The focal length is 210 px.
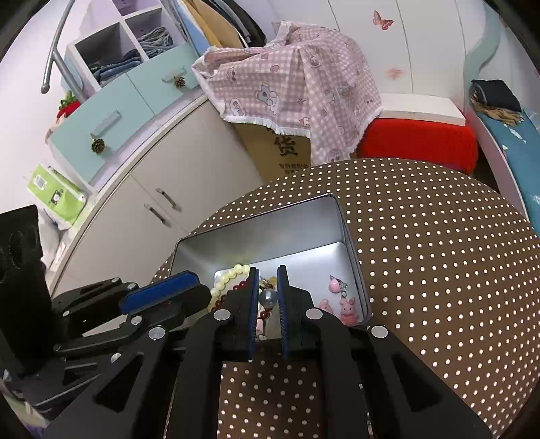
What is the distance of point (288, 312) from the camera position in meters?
0.083

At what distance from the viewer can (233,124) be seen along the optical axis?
89.4 cm

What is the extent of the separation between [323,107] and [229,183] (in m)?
0.538

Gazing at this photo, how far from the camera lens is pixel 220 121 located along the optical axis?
832mm

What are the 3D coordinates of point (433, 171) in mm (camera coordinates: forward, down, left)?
(195, -61, -201)

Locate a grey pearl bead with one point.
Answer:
(268,297)

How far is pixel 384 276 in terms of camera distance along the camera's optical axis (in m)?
0.156

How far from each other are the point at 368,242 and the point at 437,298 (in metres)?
0.086

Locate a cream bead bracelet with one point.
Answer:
(233, 272)

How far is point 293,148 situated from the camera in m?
0.857

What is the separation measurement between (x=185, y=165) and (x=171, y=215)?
19.2 cm

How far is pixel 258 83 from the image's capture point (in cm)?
62.6

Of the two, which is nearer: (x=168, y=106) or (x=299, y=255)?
(x=299, y=255)

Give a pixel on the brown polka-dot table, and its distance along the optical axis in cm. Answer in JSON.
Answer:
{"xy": [439, 270], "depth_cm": 13.4}

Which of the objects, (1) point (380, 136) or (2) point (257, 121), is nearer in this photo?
(2) point (257, 121)

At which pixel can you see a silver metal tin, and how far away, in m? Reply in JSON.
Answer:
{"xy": [270, 233], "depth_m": 0.174}

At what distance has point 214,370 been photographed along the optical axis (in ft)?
0.173

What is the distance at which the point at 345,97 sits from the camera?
28.21 inches

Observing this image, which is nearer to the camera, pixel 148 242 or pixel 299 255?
pixel 299 255

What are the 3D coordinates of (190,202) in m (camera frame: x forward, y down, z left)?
(0.771, -0.065, 0.307)

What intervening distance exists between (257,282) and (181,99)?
0.935m
